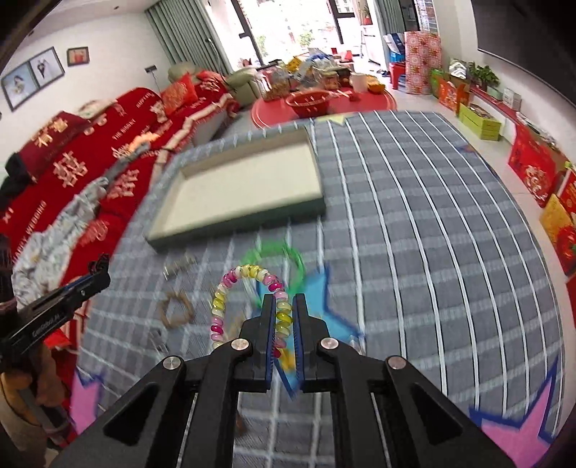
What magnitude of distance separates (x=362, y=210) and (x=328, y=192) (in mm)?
59

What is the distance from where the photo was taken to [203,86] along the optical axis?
1.644m

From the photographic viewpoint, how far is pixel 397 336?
0.562 ft

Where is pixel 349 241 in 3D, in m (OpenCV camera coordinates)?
(0.077, -0.005, 0.245)

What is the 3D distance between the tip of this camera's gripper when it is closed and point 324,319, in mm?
91

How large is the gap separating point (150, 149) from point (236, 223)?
123.0 centimetres

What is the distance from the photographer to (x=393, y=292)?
196 millimetres

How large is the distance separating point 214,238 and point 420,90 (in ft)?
8.576

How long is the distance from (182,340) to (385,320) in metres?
0.225

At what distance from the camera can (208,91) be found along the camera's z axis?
5.438ft

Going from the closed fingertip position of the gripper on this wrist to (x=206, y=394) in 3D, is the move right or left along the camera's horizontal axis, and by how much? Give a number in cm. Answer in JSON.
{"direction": "left", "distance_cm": 2.2}

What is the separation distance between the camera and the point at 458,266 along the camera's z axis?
184 millimetres

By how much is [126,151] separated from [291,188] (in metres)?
1.675

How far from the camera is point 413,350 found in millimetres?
158

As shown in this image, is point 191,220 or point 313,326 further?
point 191,220

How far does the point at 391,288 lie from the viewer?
0.654 feet

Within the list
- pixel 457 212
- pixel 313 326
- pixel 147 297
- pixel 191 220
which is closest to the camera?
pixel 313 326

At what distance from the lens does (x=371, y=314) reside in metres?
0.192

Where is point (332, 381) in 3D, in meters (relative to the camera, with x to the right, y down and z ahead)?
(0.016, 0.043, 0.060)

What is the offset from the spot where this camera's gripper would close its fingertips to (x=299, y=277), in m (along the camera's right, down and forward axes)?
(0.018, -0.003, 0.108)

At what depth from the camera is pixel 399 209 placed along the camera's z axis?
0.821 ft

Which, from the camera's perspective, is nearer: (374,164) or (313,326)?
(313,326)

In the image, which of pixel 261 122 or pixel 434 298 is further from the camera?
pixel 261 122

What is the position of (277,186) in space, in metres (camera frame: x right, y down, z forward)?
(-0.007, -0.092, 0.335)

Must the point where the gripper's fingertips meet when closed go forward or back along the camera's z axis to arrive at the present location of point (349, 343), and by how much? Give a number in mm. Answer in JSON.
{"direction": "forward", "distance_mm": 53}

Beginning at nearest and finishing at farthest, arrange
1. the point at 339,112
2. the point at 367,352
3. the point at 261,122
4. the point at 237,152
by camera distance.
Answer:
the point at 367,352 < the point at 237,152 < the point at 339,112 < the point at 261,122

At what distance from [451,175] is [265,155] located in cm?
33.7
